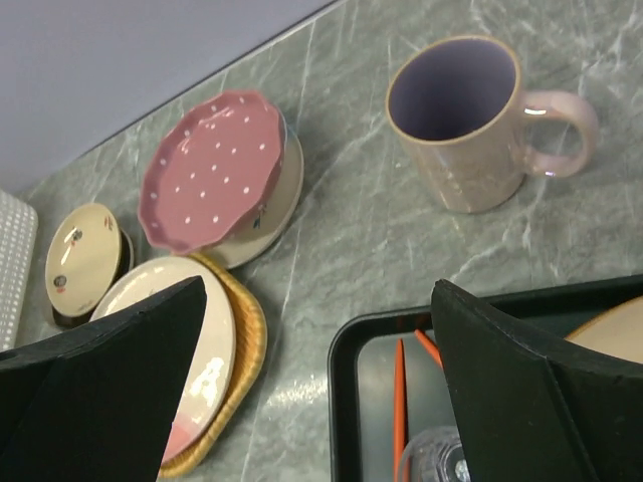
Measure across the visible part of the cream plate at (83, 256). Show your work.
True size ≈ 15.1 cm
Edge pixels: (64, 314), (100, 205)
Size in the image = √((100 − 64)² + (314 − 205)²) = 115 px
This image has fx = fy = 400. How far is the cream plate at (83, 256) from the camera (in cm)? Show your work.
Depth = focal length × true size / size in the image = 400 × 15.1 / 115 = 52.5 cm
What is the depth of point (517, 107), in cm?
24.4
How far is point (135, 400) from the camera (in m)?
0.10
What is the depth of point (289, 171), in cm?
43.6
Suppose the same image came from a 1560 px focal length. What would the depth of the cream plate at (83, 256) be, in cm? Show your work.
Depth = focal length × true size / size in the image = 1560 × 15.1 / 115 = 204.8 cm
